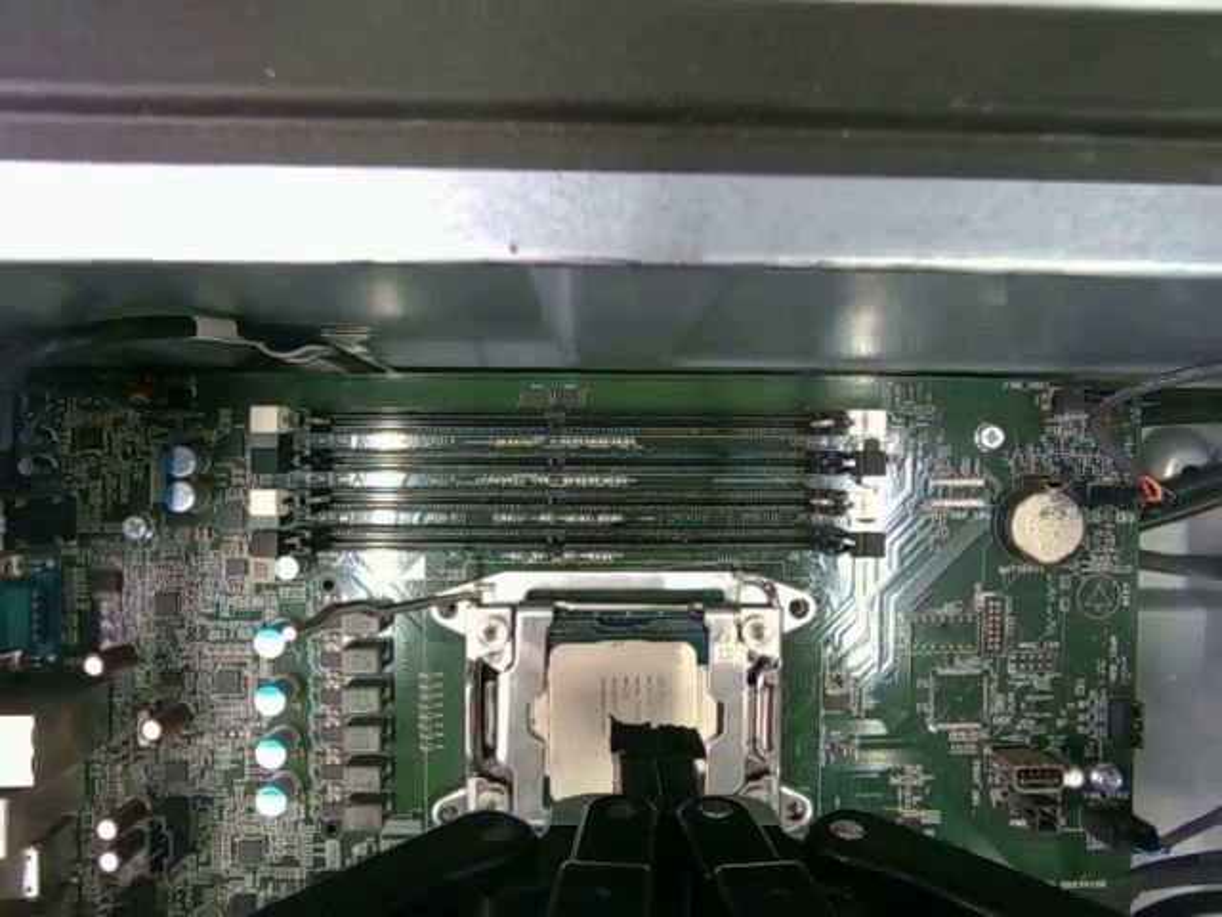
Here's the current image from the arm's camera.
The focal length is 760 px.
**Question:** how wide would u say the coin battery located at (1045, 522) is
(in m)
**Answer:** 0.024 metres, roughly.

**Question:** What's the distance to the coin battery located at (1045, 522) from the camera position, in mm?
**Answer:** Estimated at 204 millimetres.

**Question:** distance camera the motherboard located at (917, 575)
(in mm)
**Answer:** Depth: 209 millimetres.

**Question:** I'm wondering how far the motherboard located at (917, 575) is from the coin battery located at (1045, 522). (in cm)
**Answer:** The distance is about 3.7 centimetres.

